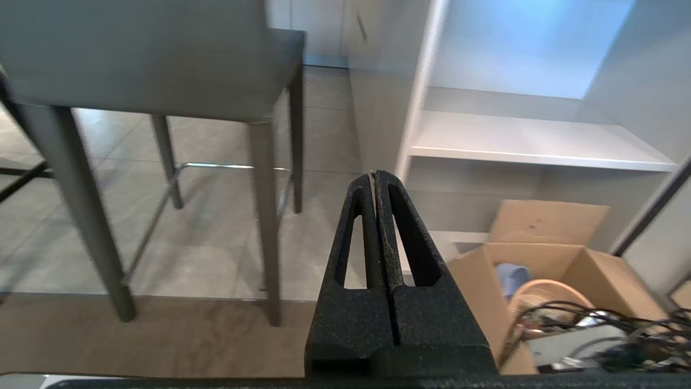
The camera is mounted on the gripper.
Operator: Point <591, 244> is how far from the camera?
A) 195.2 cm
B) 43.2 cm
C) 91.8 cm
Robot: C)
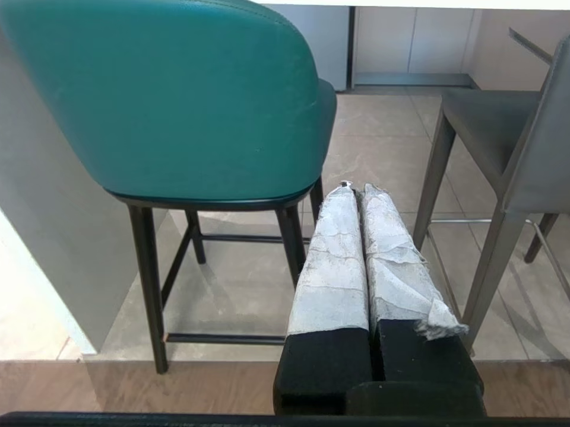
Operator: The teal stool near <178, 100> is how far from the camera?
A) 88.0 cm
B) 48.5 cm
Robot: B)
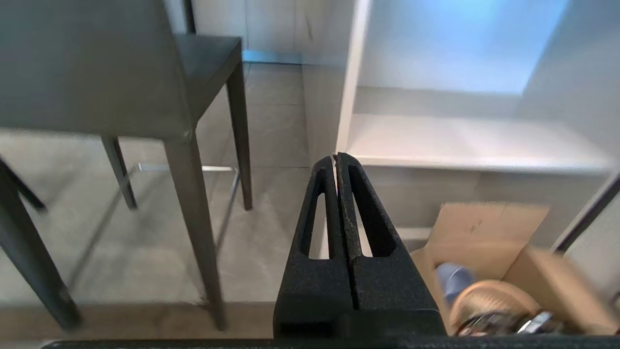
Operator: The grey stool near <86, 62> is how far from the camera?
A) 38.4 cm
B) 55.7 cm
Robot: A)
